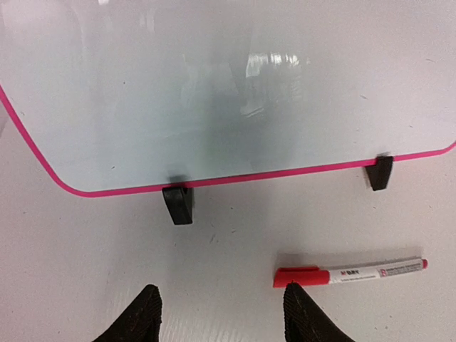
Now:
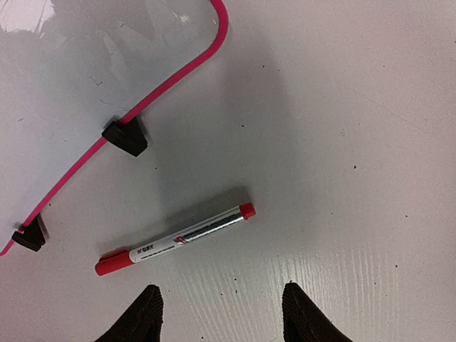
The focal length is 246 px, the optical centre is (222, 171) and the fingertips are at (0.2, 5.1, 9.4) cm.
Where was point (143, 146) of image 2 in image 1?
[383, 186]
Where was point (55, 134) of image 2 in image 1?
[359, 131]
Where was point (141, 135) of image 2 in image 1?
[387, 177]
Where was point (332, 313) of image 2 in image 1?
out of view
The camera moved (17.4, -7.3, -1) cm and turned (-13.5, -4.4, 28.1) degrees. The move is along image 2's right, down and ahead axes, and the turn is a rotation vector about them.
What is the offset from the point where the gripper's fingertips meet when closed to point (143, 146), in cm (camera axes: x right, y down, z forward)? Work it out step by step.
In image 1: (383, 186)
Lens distortion: too large to triangulate
Depth by eye ≈ 16.2 cm
Right of the camera ≈ -5.4 cm
Down from the camera ≈ -1.7 cm
From the fingertips = (right, down, depth) - fingertips = (-5.4, -1.7, 16.2) - (0.2, 5.1, 9.4) = (-5.6, -6.8, 6.8) cm
If I closed now, would that point be between the fingertips? no
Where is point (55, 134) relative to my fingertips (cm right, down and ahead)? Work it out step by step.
In image 1: (359, 131)
Lens distortion: too large to triangulate
Depth by eye ≈ 13.4 cm
Right of the camera ≈ -11.0 cm
Down from the camera ≈ -2.4 cm
From the fingertips = (right, down, depth) - fingertips = (-11.0, -2.4, 13.4) - (0.2, 5.1, 9.4) = (-11.2, -7.5, 4.0) cm
If I closed now, would that point be between the fingertips? no
